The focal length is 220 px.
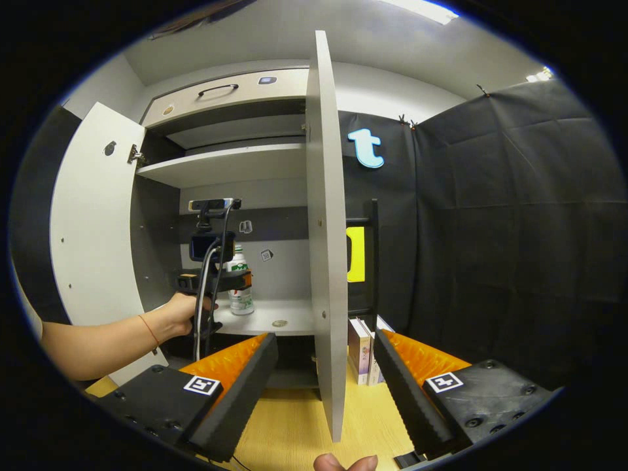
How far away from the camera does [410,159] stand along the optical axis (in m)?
1.140

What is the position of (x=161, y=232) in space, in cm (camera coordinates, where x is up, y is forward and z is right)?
(1.5, 56.1, -50.0)

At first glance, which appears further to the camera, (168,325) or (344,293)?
(168,325)

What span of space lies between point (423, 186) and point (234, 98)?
1084 mm

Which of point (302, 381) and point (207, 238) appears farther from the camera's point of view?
point (302, 381)

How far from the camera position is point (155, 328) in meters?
0.244

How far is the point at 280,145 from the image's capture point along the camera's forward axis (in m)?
0.434

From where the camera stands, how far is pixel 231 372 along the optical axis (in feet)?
0.272

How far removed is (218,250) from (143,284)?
37.1cm

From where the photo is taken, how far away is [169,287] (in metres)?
0.570

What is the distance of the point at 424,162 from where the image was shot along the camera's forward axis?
1.074 m

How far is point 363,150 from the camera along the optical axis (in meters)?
1.107

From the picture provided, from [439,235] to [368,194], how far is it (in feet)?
1.504

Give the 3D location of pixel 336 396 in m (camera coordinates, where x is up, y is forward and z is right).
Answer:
(-0.192, 0.160, 0.022)

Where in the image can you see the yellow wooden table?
(294,425)

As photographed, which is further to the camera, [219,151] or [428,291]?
[428,291]

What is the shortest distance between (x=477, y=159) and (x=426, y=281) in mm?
791

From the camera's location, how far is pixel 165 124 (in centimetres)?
40.5

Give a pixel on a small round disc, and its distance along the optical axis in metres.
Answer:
[279, 323], 0.468 metres
